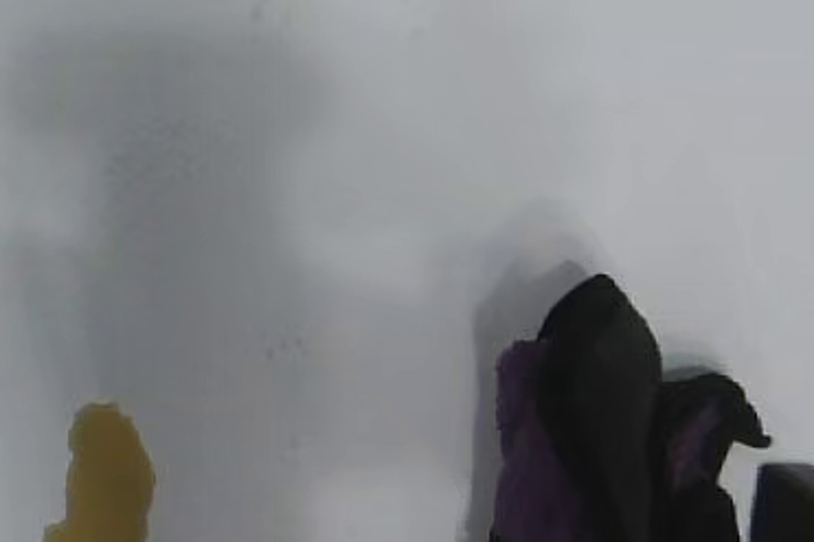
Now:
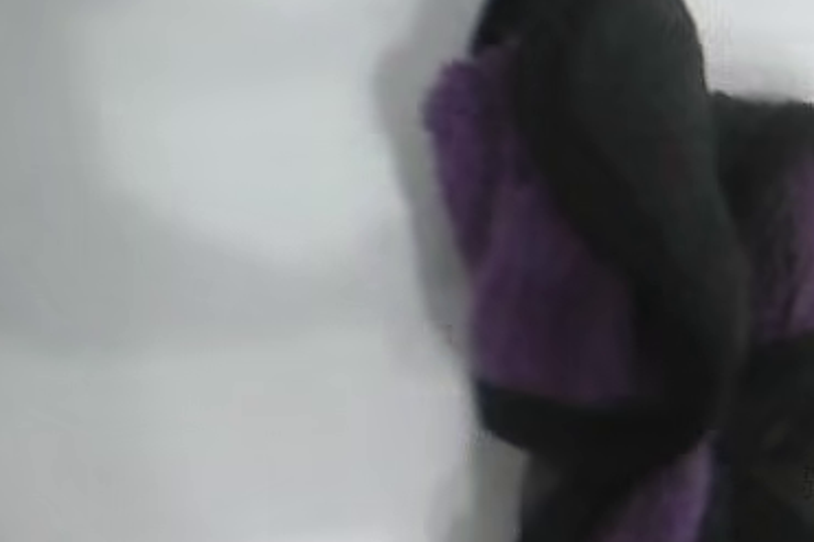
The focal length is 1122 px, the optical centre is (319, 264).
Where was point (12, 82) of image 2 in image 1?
[458, 454]
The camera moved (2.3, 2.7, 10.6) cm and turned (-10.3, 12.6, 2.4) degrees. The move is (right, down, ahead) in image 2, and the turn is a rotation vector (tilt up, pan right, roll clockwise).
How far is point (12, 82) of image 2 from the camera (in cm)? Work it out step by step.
In image 1: (458, 454)
Lens distortion: small
Without the rotation = (458, 454) rotated by (10.3, -12.6, -2.4) degrees = (213, 249)
Disparity in x = 213 − 12 = 201 px
Pixels from centre = 213 − 319 = -106 px
Depth = (focal length × move right − pixels from centre × move ahead) / disparity = (1122 × 2.3 − (-106) × 10.6) / 201 = (2580.6 − (-1123.6)) / 201 = 3704.2 / 201 = 18.4 cm
